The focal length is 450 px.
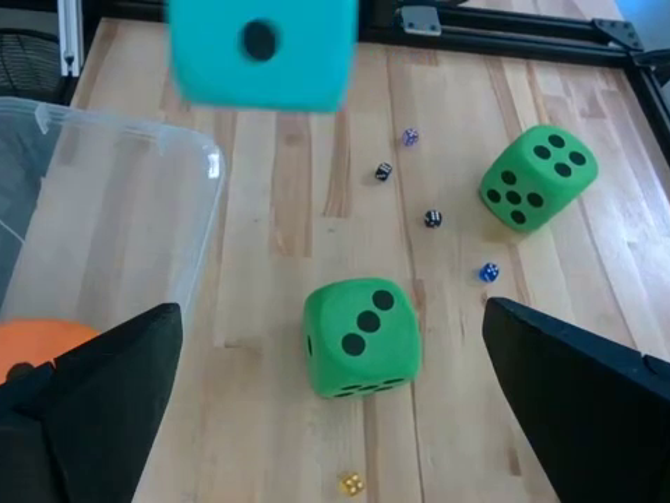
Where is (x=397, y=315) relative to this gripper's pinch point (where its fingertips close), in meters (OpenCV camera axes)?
(0.044, 0.030, 0.240)

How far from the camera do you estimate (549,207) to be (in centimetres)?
45.7

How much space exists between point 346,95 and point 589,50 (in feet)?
1.194

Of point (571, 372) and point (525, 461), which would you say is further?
point (525, 461)

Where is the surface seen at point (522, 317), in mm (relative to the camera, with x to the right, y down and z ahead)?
(38, 14, 96)

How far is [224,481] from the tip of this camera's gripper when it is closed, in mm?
297

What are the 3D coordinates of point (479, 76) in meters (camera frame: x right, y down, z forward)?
(0.191, -0.233, 0.618)

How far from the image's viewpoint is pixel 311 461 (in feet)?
1.192

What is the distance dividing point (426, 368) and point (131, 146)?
306 mm

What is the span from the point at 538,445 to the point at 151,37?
2.038 feet

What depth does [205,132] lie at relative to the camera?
1.638ft

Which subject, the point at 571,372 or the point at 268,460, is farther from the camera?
the point at 268,460

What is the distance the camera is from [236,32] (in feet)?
0.610

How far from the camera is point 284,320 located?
0.413 metres

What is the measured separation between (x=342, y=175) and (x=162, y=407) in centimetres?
42.8

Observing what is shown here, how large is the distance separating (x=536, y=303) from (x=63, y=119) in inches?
17.54

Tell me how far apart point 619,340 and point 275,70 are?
436mm

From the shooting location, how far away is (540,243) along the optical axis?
1.653 ft

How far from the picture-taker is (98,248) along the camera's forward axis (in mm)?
414

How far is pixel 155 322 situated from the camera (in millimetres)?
89

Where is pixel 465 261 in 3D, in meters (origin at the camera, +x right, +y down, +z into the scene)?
(0.132, 0.011, 0.476)

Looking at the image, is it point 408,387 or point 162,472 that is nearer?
point 162,472

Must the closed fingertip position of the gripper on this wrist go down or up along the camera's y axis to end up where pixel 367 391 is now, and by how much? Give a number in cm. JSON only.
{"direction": "down", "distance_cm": 9.6}

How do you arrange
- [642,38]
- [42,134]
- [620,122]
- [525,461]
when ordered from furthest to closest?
[642,38], [620,122], [525,461], [42,134]

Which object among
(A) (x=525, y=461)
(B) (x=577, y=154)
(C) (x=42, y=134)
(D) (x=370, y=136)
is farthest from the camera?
(D) (x=370, y=136)

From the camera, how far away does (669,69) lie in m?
0.664

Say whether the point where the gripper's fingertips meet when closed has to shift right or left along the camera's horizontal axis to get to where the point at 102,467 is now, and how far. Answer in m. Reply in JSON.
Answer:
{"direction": "left", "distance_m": 0.039}
